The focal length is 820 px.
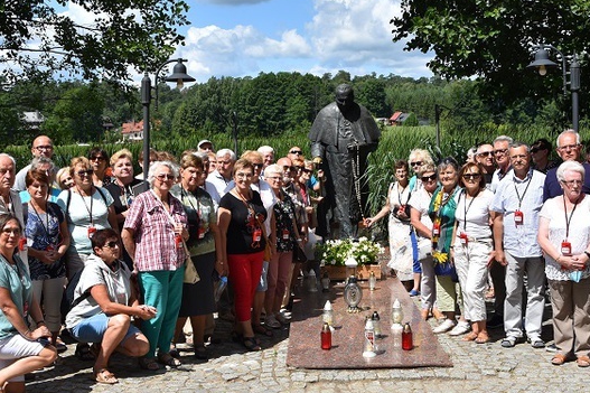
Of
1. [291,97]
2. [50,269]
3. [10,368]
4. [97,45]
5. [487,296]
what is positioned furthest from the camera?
[291,97]

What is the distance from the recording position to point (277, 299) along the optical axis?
28.0ft

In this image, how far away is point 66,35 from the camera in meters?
12.8

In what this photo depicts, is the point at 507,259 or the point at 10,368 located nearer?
the point at 10,368

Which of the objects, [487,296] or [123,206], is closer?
[123,206]

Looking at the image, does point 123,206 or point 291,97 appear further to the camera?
point 291,97

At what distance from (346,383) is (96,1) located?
8.33m

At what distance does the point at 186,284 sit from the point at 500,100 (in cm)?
974

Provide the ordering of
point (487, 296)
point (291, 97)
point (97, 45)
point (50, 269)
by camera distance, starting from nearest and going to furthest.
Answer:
point (50, 269) → point (487, 296) → point (97, 45) → point (291, 97)

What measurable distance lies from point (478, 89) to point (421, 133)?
6.63 meters

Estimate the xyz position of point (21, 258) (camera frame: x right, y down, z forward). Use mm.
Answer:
(-2084, 469, 6193)

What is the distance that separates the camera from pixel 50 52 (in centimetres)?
1299

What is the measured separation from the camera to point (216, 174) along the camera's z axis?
28.2 ft

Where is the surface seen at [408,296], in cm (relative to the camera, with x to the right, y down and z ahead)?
(127, 112, 917)

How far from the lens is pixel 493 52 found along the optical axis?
534 inches

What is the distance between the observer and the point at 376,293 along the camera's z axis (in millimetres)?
9345

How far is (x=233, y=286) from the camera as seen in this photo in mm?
7566

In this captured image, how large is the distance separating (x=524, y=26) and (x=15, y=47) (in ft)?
26.9

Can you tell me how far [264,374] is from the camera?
6.59 m

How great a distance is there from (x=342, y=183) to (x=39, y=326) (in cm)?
585

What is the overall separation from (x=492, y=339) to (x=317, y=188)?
3.81 meters

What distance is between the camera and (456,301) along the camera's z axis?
8.34m

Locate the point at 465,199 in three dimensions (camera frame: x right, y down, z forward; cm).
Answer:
(158, 3, 762)
